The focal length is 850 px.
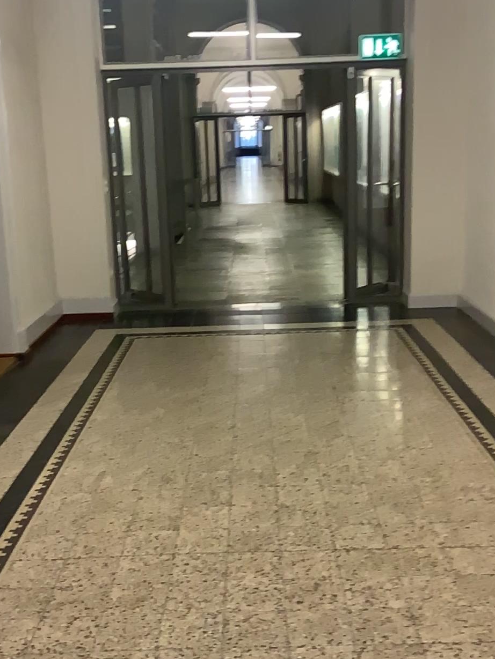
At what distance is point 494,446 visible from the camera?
4124 mm

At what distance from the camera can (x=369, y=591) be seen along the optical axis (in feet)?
9.49

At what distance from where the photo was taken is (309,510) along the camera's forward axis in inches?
139

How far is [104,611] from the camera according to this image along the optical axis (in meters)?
2.81

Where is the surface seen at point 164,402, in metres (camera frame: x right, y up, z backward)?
(-0.48, -0.42, -4.98)

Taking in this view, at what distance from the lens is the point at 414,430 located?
14.4 ft

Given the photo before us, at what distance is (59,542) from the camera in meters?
3.31

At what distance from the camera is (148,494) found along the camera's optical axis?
147 inches

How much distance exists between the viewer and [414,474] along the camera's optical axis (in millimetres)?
3841

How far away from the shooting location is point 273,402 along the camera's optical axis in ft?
16.1
